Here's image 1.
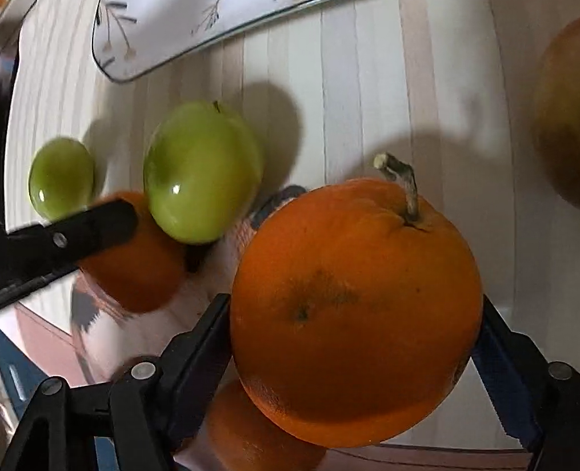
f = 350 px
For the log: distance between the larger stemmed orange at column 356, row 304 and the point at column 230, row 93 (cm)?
roughly 14.2 cm
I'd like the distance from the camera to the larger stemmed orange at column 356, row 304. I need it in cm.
Estimated at 7.4 cm.
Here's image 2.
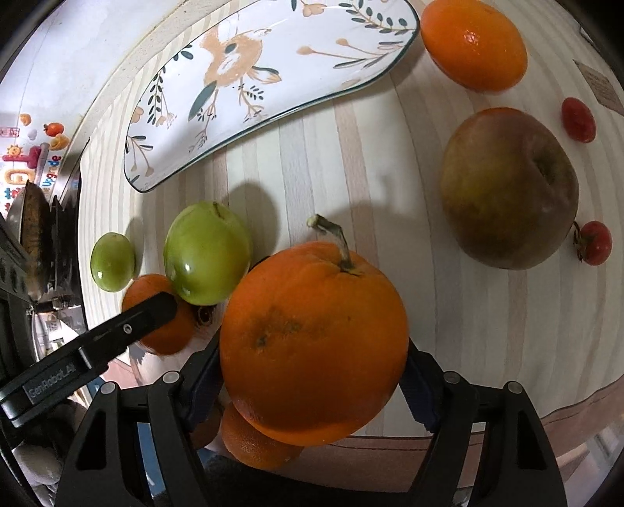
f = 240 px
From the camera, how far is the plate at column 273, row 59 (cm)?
It's 13.1 cm away.
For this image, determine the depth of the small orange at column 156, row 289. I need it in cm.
Its depth is about 13.3 cm.
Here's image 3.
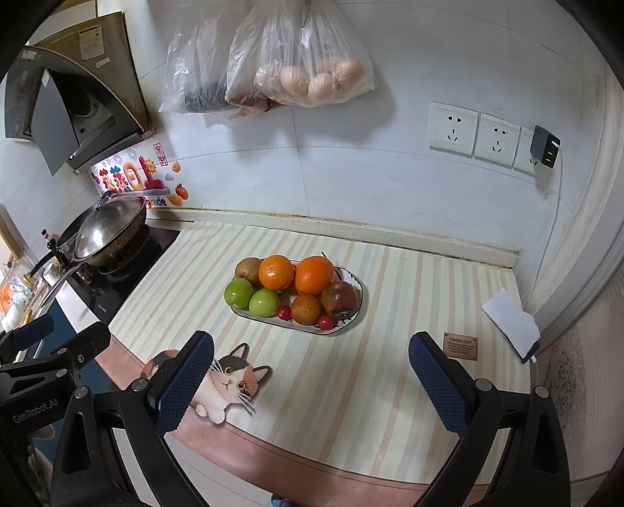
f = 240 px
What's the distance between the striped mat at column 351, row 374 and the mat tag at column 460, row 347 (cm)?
My estimate is 21.3 cm.
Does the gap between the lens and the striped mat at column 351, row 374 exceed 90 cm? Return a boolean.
False
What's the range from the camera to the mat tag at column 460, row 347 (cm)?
Its depth is about 36.9 cm.
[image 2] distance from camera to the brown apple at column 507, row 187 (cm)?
Maybe 5.4 cm.
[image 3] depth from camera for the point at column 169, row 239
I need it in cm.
It's about 72.2 cm away.
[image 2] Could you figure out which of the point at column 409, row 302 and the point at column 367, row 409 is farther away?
The point at column 409, row 302 is deeper.
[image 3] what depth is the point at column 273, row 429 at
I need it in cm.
The camera is 32.1 cm from the point at column 273, row 429.
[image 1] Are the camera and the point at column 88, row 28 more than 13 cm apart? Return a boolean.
True
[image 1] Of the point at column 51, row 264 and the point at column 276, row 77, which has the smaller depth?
The point at column 51, row 264 is nearer the lens.
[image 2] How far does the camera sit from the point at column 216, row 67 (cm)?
Roughly 15.2 cm.
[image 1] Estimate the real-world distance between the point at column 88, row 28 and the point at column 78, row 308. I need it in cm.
Looks like 25.9 cm.
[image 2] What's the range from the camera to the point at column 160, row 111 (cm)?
17.9 cm or so.
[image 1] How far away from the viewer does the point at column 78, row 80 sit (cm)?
That's 26.4 cm.
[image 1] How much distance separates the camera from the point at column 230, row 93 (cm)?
Roughly 17.5 cm.
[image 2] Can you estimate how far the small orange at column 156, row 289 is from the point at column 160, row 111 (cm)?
They're about 19.3 cm apart.
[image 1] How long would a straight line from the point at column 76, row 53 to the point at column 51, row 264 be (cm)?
The distance is about 26.9 cm.
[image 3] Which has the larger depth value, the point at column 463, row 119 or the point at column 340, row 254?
My answer is the point at column 340, row 254.
